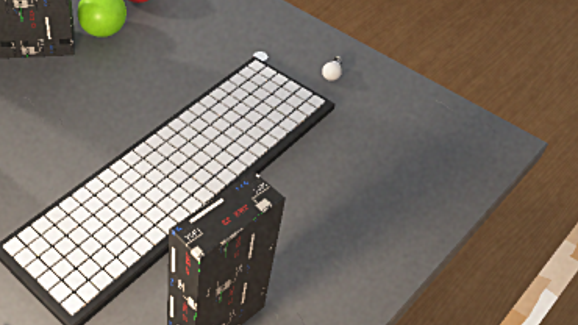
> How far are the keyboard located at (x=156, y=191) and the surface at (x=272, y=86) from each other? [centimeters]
22.5 centimeters or so.
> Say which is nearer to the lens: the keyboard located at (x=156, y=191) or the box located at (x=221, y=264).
Looks like the box.
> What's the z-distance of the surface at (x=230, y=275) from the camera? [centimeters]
I'd estimate 63.4 centimeters.
